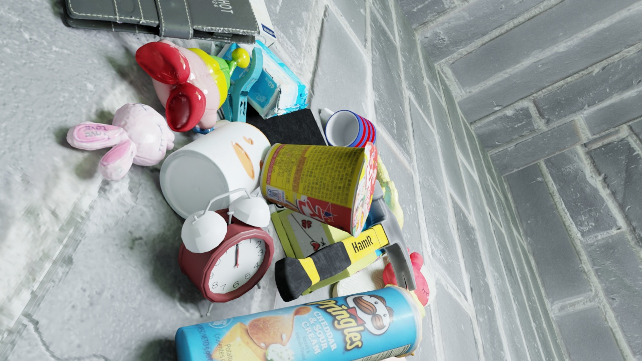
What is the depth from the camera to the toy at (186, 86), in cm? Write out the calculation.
Edges: (135, 58), (250, 58)
Real span across the line of sight ≈ 13.4 cm
Span in the image = 250 - 135 = 115 px
Focal length ≈ 460 px
Depth = focal length × real span / span in the image = 460 × 13.4 / 115 = 53.6 cm
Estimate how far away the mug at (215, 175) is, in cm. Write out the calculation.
Edges: (164, 197), (269, 141)
Real span across the line of sight ≈ 12.8 cm
Span in the image = √((269 - 164)² + (197 - 141)²) = 119 px
Depth = focal length × real span / span in the image = 460 × 12.8 / 119 = 49.5 cm
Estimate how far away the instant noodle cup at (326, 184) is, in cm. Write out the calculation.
Edges: (260, 183), (376, 183)
Real span across the line of sight ≈ 12.9 cm
Span in the image = 376 - 260 = 116 px
Depth = focal length × real span / span in the image = 460 × 12.9 / 116 = 51.2 cm
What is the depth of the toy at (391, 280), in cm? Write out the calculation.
Edges: (411, 253), (423, 316)
Real span across the line of sight ≈ 10.1 cm
Span in the image = √((423 - 411)² + (316 - 253)²) = 64 px
Depth = focal length × real span / span in the image = 460 × 10.1 / 64 = 72.6 cm
